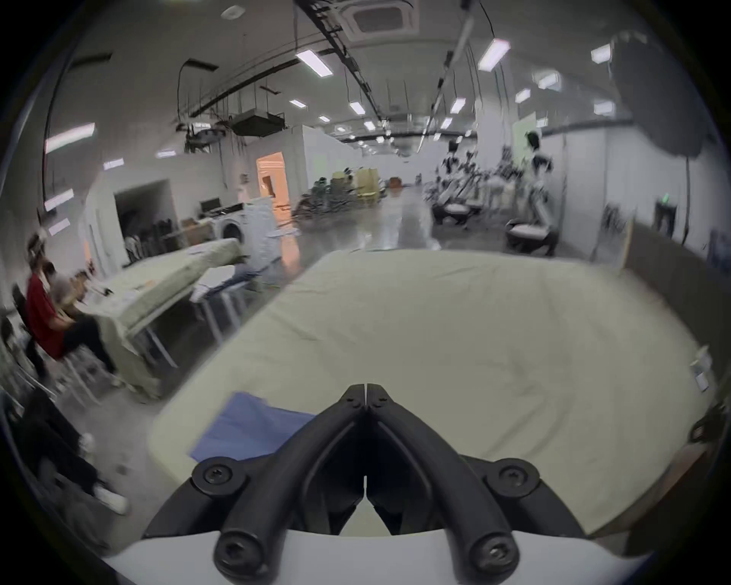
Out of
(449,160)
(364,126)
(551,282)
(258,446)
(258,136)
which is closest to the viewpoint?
(258,446)

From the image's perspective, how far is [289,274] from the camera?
6.967ft

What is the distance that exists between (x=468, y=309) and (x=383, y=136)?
28.662 feet

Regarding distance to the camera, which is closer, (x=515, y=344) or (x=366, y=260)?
(x=515, y=344)

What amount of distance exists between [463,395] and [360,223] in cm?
442.4

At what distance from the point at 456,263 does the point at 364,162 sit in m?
8.187

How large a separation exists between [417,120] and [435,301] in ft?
29.049

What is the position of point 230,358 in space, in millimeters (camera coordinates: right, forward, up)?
(-324, 441, -156)

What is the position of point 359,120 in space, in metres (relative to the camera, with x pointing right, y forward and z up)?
(-0.251, 6.570, 6.637)

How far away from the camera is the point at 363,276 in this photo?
0.804 meters

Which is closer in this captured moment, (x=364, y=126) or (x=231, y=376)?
(x=231, y=376)

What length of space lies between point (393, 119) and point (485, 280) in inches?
346.24

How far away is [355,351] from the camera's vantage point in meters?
0.460

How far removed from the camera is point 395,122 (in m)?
6.535

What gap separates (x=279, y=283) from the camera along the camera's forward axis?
6.309 feet

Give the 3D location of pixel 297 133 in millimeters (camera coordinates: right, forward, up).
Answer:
(-2218, 5520, 5194)

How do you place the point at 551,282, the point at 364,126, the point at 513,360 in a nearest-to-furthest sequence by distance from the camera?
the point at 513,360, the point at 551,282, the point at 364,126

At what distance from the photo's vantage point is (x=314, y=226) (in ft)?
15.575

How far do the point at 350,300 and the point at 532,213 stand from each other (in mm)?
2842

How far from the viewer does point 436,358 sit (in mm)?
421

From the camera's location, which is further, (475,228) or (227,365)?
(475,228)

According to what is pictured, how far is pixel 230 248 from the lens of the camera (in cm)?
146.6

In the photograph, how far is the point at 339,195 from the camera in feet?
20.490
